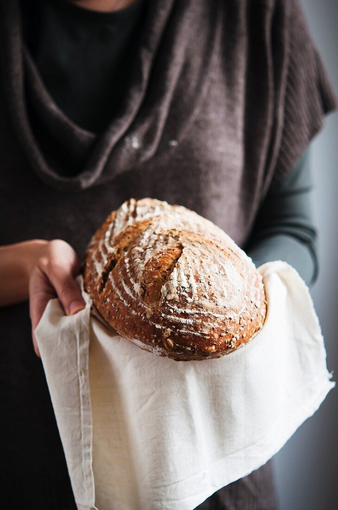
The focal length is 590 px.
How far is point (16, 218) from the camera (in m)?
0.916
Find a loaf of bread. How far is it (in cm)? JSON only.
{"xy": [173, 282], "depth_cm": 64.0}
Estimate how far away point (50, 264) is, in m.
0.765
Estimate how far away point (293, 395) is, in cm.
76.2
